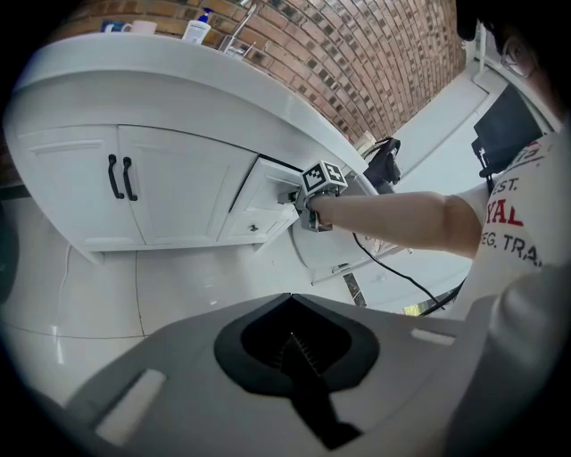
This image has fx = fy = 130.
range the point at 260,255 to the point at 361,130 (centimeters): 129
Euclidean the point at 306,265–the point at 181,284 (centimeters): 88
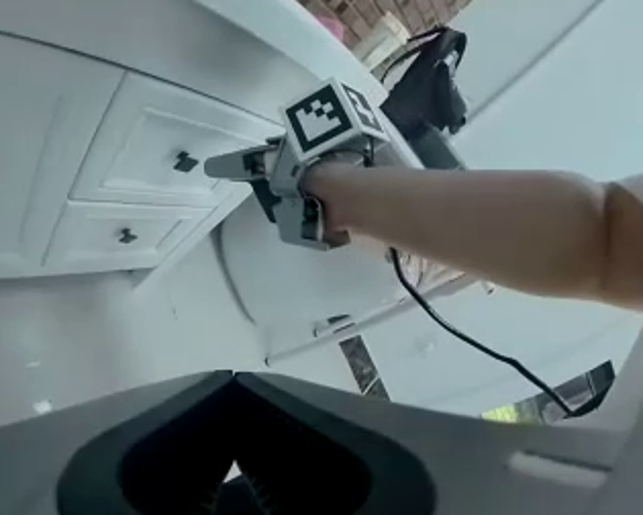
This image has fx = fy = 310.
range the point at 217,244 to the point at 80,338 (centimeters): 63
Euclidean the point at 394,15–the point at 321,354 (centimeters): 140
